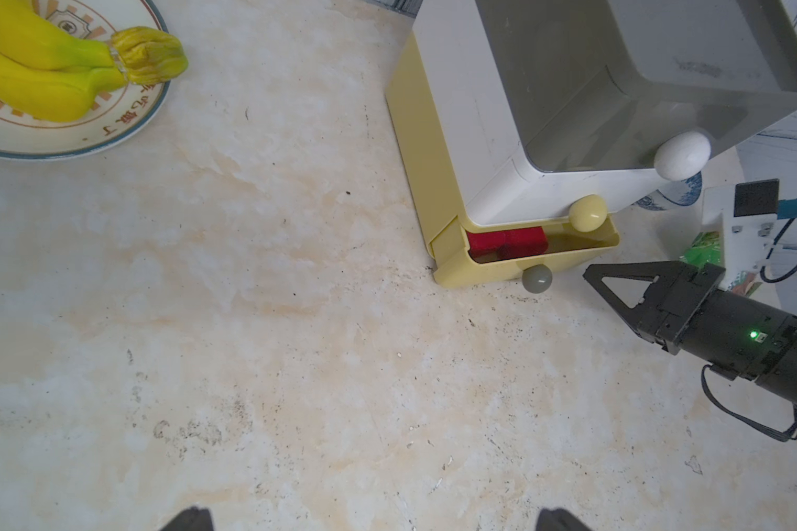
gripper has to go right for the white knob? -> Yes
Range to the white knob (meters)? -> ~0.229 meters
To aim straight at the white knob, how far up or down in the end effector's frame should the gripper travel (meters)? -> Up 0.075 meters
